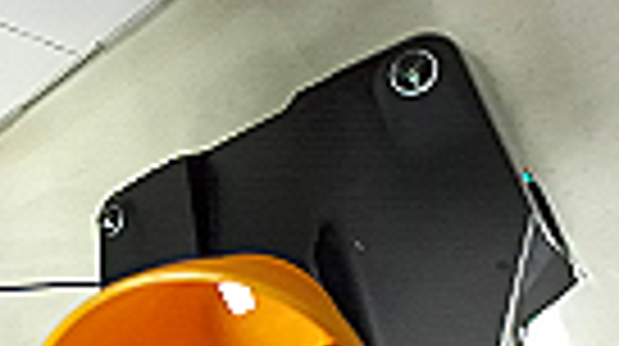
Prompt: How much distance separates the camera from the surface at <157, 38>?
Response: Looks like 1.105 m.

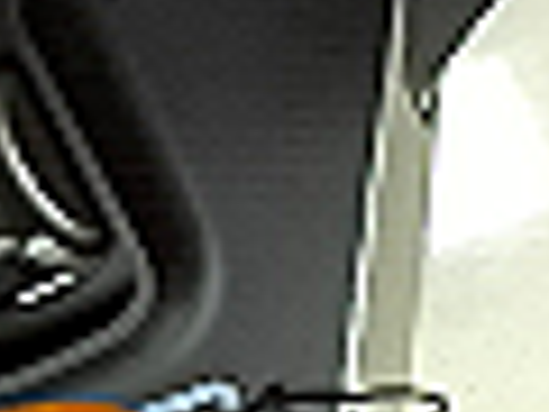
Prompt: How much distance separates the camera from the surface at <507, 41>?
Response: Looks like 0.709 m.

